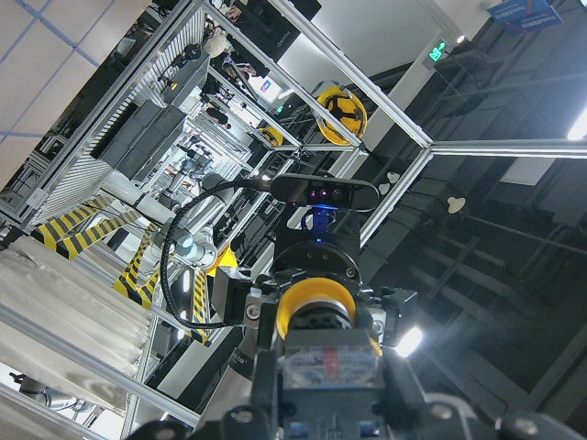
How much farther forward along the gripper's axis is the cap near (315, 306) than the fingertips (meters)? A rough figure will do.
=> Approximately 0.04 m
